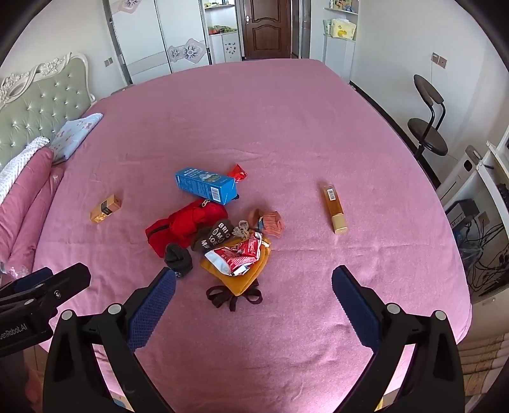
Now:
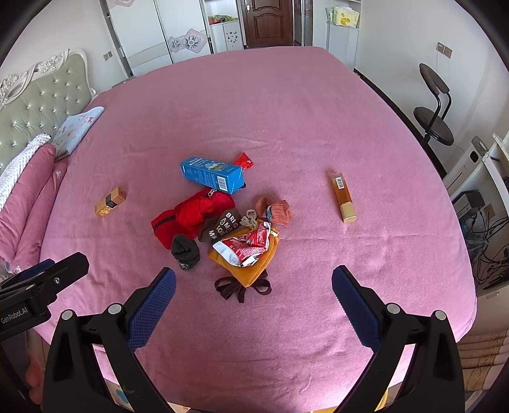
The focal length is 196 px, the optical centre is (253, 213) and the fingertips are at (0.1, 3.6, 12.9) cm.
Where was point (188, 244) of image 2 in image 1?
[181, 253]
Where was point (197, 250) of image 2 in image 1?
[189, 259]
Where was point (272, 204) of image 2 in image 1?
[264, 215]
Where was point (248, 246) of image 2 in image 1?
[239, 255]
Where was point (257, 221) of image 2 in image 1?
[249, 232]
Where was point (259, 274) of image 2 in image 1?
[250, 283]
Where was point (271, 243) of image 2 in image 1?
[262, 253]
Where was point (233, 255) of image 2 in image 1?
[224, 265]
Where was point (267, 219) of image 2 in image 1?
[259, 229]
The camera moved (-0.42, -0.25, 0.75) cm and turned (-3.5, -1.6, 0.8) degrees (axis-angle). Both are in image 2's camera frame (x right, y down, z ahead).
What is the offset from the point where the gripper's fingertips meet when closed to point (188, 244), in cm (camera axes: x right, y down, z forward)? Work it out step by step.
Same point in image 1: (181, 253)
Lens distortion: small
With the camera's turn undone = (181, 253) rotated by (3.5, 1.6, -0.8) degrees = (188, 241)
Disparity in y = 241 - 244 = -3 px, too small to triangulate
Estimated depth ≈ 34.7 cm
Right of the camera ≈ -12.0 cm
Down from the camera ≈ 5.8 cm
Offset = (right, down, depth) - fingertips = (-12.0, 5.8, 34.7) - (0.1, 3.6, 12.9) = (-12.1, 2.2, 21.8) cm
Between the fingers? no
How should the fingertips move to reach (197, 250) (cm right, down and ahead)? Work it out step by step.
Same point in image 1: (189, 259)
Lens distortion: small
With the camera's turn undone = (189, 259) rotated by (3.5, 1.6, -0.8) degrees = (196, 247)
Disparity in y = 247 - 250 = -3 px, too small to triangulate
Estimated depth ≈ 36.4 cm
Right of the camera ≈ -10.9 cm
Down from the camera ≈ 7.2 cm
Offset = (right, down, depth) - fingertips = (-10.9, 7.2, 36.4) - (0.1, 3.6, 12.9) = (-11.0, 3.6, 23.5) cm
Between the fingers? no
